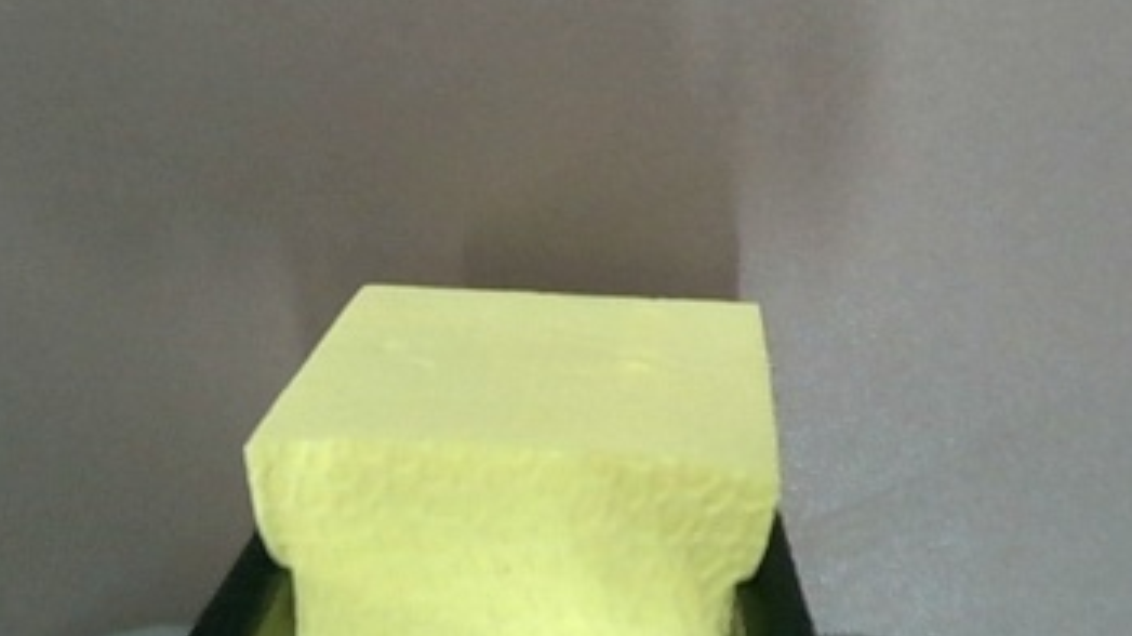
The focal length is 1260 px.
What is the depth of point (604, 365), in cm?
16.0
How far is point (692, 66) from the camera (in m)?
0.199
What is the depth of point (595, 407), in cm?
14.6
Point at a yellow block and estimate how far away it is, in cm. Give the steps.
Pixel: (514, 488)
Edge pixels: (296, 597), (731, 597)
Apparent span = 731 - 296 = 435 px
Actual span ≈ 4.7 cm
Depth = focal length · actual span / apparent span = 1260 · 4.7 / 435 = 13.6 cm
